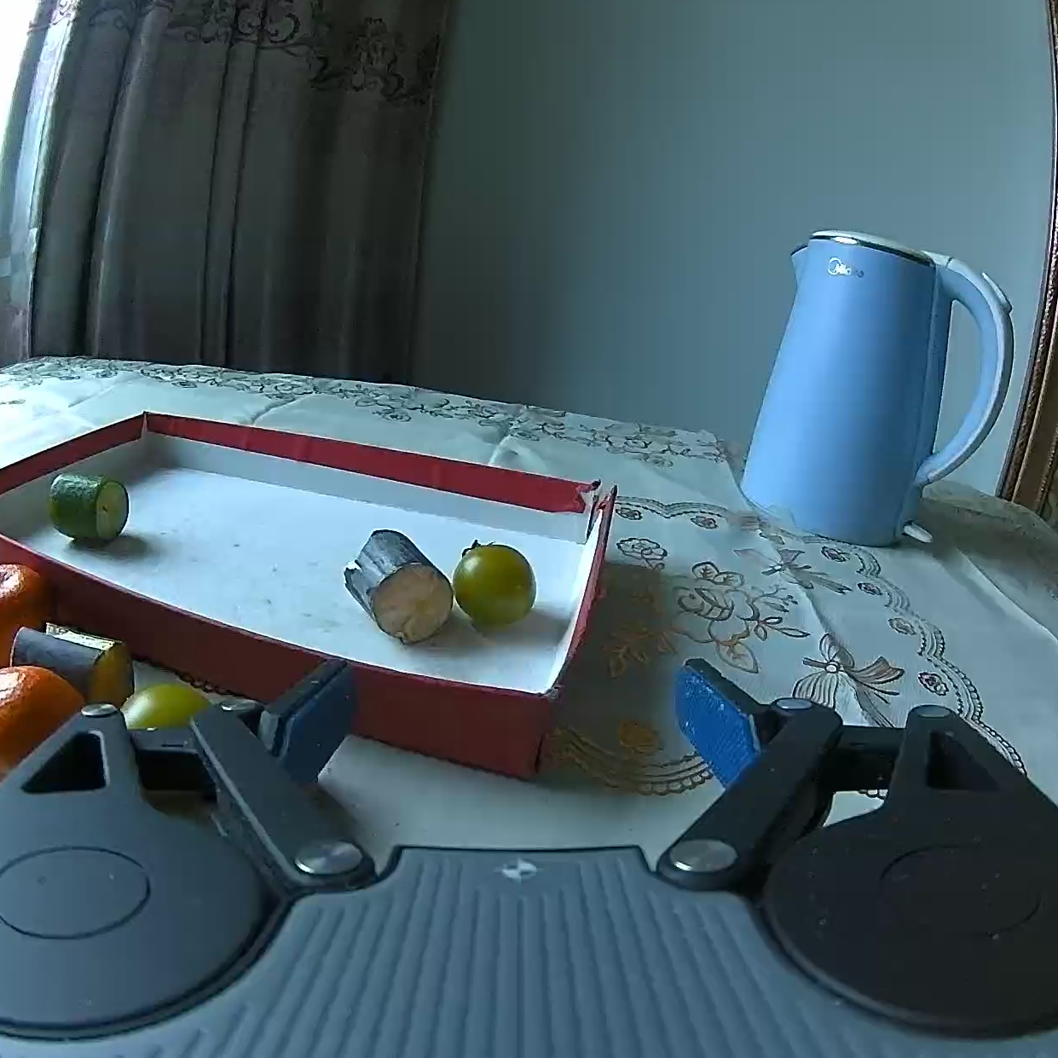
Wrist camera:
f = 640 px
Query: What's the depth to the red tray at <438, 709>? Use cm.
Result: The red tray at <438, 709> sits about 18.6 centimetres away.
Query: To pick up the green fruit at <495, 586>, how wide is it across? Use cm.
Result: About 3.5 centimetres across.
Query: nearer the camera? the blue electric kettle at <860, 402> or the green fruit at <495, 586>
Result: Pretty sure it's the green fruit.
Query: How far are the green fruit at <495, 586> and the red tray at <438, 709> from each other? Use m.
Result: approx 0.082 metres
